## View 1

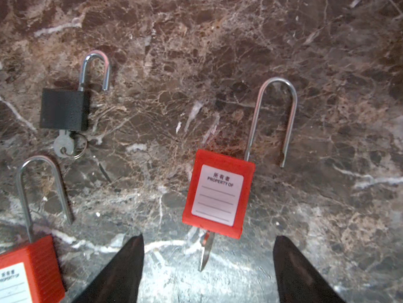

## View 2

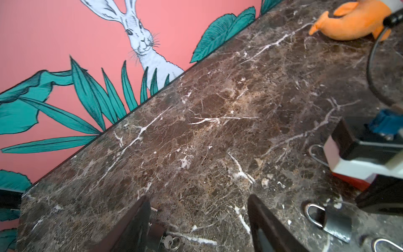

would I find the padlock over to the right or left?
Right

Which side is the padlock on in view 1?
Left

